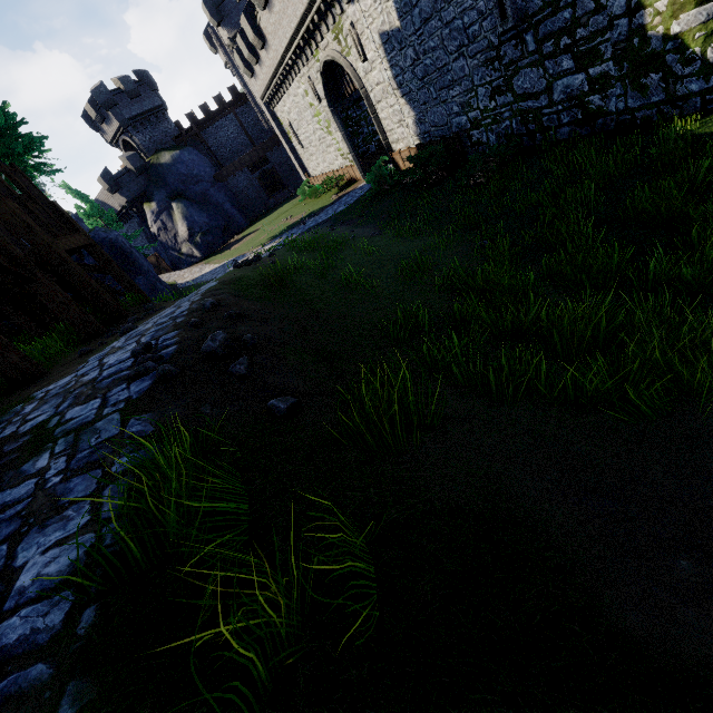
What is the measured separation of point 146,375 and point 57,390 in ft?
4.61

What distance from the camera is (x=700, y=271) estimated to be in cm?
440

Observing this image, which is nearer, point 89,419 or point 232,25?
point 89,419

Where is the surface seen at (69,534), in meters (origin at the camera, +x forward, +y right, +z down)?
(2.09, -1.68, 1.04)

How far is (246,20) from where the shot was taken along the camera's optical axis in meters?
22.4

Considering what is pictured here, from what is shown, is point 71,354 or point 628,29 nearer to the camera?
point 71,354

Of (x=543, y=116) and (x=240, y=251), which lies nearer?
(x=543, y=116)

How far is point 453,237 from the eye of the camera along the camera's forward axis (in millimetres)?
9250

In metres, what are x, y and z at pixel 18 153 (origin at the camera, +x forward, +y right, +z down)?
(20.41, -19.35, -11.64)

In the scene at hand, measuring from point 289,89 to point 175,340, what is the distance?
96.7 ft

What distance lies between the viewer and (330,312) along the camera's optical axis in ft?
17.8

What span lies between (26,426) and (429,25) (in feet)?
54.1

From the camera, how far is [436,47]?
512 inches

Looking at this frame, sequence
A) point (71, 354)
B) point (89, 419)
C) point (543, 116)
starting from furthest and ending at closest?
point (543, 116)
point (71, 354)
point (89, 419)

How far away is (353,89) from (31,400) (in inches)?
896

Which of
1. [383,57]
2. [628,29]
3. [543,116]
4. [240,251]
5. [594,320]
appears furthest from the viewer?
[240,251]

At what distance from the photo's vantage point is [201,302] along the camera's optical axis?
16.4ft

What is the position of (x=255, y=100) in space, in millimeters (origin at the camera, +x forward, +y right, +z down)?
(40812, -11542, -29270)

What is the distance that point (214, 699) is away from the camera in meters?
1.24

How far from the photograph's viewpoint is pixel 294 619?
1345 millimetres

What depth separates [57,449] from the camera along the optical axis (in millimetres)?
2922

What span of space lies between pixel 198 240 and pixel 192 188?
19.2 feet

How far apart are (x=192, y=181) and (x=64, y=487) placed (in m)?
43.4
